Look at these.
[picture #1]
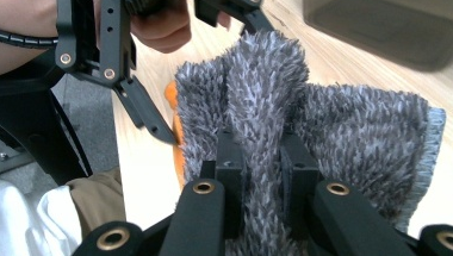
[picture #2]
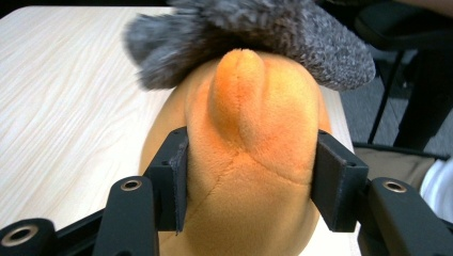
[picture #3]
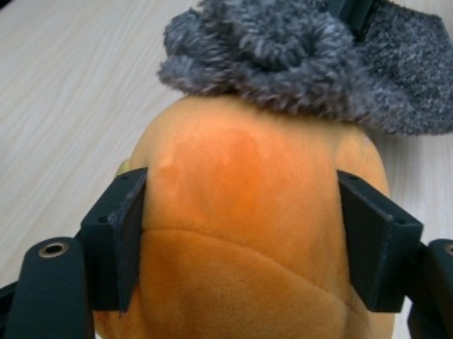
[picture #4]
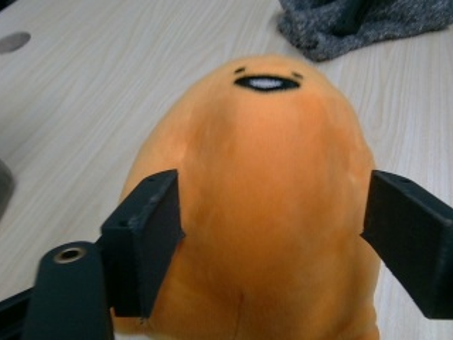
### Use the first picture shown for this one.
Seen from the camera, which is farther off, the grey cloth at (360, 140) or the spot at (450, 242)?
the grey cloth at (360, 140)

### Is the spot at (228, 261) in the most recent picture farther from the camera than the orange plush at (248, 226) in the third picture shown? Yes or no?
yes

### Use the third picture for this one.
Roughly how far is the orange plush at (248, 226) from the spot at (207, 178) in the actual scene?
1.6cm

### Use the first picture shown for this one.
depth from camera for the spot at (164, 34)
17.8cm

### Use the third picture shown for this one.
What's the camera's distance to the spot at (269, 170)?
8.2cm

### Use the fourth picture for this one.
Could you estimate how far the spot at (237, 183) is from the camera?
10.1cm

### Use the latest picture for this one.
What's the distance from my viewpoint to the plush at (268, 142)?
10.5cm

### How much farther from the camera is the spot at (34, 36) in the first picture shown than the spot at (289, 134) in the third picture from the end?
16.9cm

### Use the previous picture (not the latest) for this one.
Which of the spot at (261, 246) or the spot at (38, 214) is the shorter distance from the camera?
the spot at (261, 246)

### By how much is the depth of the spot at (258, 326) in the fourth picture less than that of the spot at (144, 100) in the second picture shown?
17.8cm

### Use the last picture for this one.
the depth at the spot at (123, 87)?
31.7cm

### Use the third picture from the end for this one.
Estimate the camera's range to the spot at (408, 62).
123.8cm

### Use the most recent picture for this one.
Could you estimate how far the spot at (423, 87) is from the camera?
25.5cm

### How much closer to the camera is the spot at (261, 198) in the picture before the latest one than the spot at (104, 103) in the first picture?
128.2cm

